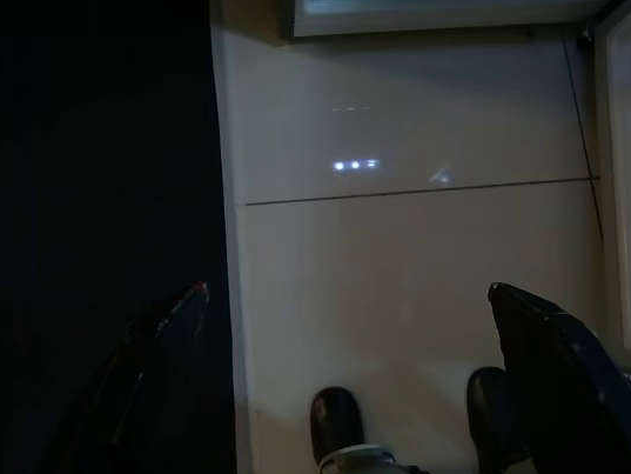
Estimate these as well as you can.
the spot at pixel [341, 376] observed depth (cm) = 66.1
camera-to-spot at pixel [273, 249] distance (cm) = 68.6
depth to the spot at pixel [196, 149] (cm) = 70.5
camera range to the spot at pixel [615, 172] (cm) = 68.5
